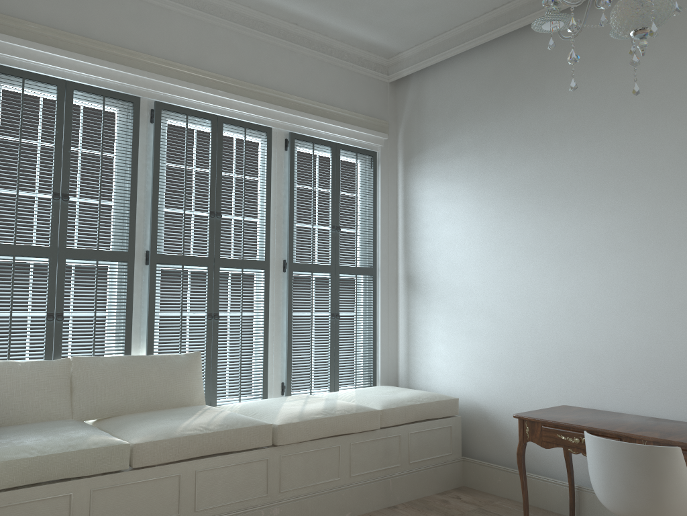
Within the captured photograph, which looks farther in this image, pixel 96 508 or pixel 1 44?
pixel 1 44

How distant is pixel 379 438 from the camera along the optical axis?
375 cm

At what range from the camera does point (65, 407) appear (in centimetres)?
318

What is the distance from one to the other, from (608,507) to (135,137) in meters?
3.20

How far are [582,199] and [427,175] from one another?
137 cm

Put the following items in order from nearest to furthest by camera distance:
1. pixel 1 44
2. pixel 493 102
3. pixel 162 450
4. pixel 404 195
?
1. pixel 162 450
2. pixel 1 44
3. pixel 493 102
4. pixel 404 195

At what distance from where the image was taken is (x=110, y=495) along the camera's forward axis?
107 inches

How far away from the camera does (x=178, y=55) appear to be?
12.7 feet

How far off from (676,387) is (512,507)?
125cm

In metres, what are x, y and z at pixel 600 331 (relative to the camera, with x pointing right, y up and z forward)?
(1.55, -0.45, 3.60)

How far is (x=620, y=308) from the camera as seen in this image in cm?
352

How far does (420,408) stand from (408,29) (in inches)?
109

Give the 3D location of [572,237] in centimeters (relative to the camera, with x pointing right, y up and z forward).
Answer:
(146, 13, 378)

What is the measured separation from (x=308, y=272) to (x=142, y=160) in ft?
4.62

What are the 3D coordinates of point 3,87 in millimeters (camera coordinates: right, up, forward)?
(-1867, 934, 3269)

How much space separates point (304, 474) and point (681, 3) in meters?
3.40

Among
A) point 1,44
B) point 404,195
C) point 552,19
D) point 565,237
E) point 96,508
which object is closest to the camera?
point 552,19

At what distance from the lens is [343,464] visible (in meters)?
3.56

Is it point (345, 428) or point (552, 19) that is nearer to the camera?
point (552, 19)

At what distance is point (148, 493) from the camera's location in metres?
2.82

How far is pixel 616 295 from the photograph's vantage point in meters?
3.54

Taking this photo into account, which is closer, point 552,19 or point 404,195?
point 552,19

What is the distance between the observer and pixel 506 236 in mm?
4167
